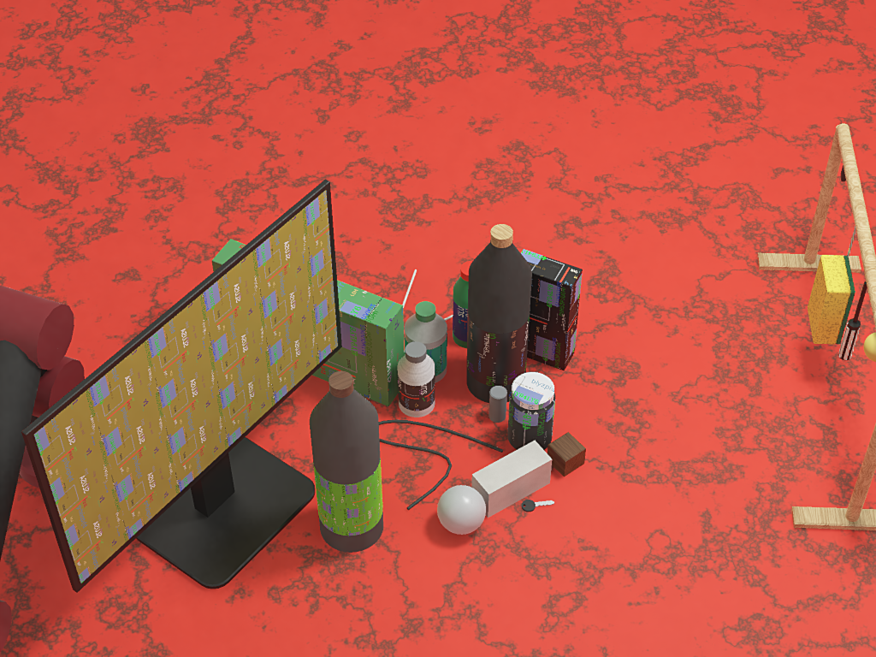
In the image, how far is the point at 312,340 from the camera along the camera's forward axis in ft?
6.937

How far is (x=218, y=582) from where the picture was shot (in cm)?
205.6

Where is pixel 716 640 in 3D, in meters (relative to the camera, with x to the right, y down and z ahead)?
(0.363, 0.406, 2.007)

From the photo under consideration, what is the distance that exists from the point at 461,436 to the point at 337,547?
10.18 inches

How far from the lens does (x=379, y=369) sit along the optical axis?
87.33 inches

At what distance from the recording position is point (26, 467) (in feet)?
7.066

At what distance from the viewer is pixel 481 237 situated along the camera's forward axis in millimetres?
2510

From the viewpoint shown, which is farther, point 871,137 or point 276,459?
point 871,137

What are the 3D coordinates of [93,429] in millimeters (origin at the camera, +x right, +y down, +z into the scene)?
(-399, 116, 1785)

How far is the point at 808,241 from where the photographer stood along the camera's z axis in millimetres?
2423

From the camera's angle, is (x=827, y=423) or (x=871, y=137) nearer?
(x=827, y=423)

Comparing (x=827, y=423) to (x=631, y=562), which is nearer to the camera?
(x=631, y=562)

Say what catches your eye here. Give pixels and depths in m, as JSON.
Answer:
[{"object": "ball", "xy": [461, 509], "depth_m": 2.073}, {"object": "box", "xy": [553, 310], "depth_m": 2.233}]

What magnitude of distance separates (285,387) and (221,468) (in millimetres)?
140

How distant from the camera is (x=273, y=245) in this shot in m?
1.919

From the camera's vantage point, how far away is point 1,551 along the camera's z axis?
6.335 feet

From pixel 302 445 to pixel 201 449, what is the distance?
0.802 feet

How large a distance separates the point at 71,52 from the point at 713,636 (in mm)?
1607
